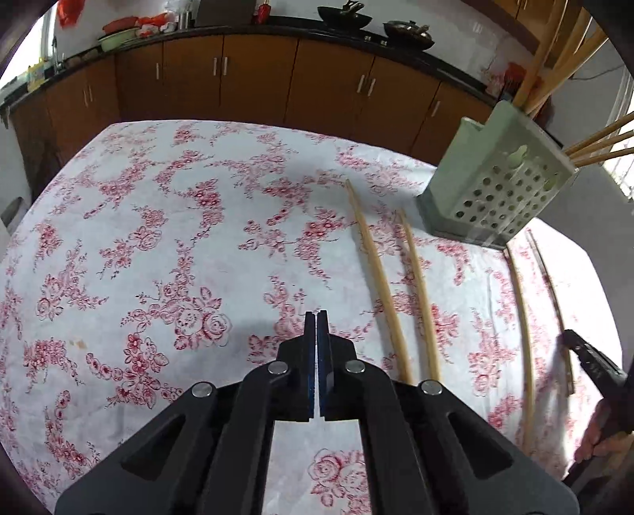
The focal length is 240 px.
### Report the depth difference of the pale green perforated holder at (499, 190) with respect to point (161, 383). [cm] Format: JSON
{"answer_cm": 6.8}

### Report the depth value at the table at (159, 237). [cm] Format: JSON
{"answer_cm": 14.9}

### Work out which of point (489, 136) and point (405, 107) is closer to the camera. Format: JSON
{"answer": "point (489, 136)"}

### Does point (143, 137) appear deeper in the image than point (277, 124)? Format: JSON
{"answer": false}

### Camera-to-point (323, 304) range (cm)? Format: JSON
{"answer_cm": 14.8}

